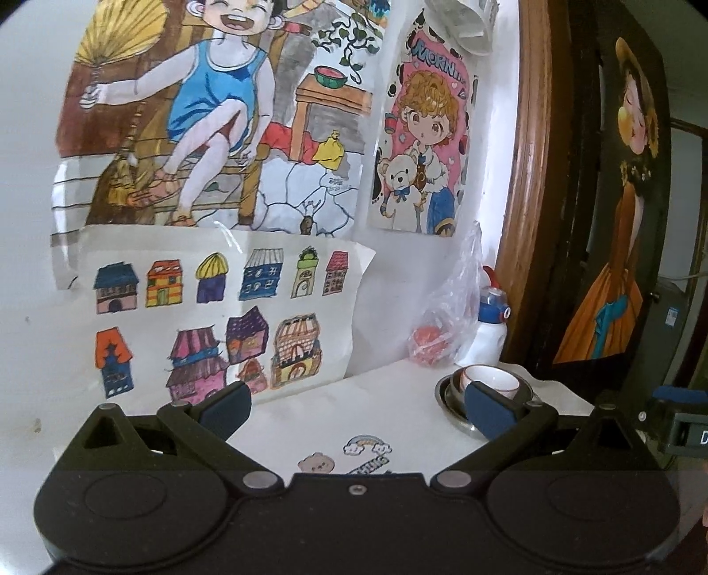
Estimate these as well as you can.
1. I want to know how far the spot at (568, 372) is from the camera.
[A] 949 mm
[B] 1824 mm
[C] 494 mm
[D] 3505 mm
[A] 949 mm
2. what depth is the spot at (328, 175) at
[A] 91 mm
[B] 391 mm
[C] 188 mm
[B] 391 mm
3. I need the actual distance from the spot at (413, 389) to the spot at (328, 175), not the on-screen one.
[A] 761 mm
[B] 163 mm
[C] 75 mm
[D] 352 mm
[D] 352 mm
